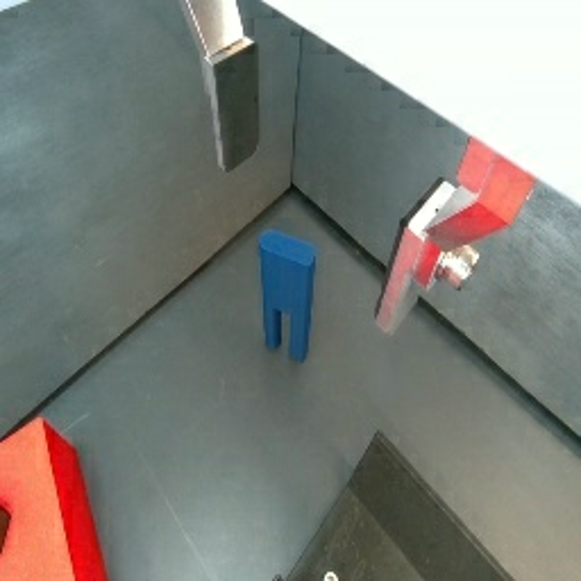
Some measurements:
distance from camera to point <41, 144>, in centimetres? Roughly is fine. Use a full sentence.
From where the picture was taken, point <41, 144> is about 28cm away.
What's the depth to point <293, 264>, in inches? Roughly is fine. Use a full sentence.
Point <293, 264> appears at a camera distance of 10in.
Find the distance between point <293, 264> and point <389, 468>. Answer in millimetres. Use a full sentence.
In the real scene, point <293, 264> and point <389, 468> are separated by 124mm, point to point.
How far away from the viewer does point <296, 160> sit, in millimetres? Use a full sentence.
Point <296, 160> is at a depth of 408mm.
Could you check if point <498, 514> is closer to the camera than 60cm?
yes
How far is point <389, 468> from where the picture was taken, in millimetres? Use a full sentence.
Along the camera's viewing axis, point <389, 468> is 244mm out.
